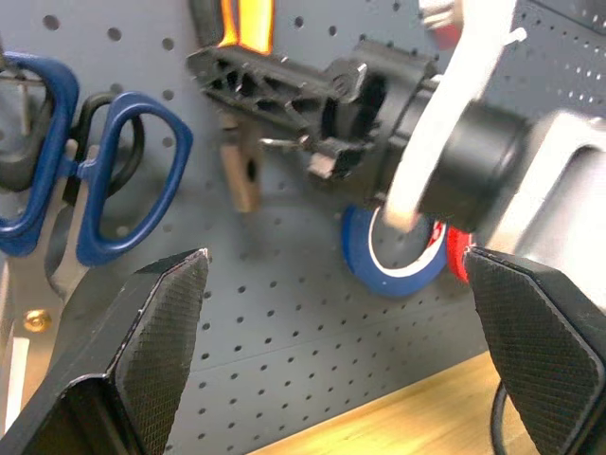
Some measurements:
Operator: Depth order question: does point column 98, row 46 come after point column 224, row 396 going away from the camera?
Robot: no
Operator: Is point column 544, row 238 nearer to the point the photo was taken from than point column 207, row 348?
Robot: yes
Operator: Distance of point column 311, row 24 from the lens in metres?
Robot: 0.224m
